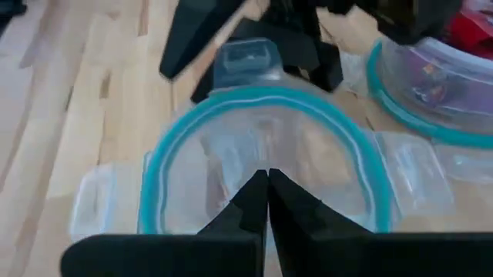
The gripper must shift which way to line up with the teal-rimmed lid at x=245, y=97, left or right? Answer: That's left.
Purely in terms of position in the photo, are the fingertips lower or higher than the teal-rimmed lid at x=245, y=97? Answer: The fingertips are lower in the photo.
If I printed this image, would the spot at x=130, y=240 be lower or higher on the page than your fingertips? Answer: The spot at x=130, y=240 is lower in the image.
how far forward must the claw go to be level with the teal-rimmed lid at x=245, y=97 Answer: It's 30 mm.
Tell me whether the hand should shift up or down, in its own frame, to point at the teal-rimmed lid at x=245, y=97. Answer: Shift up.
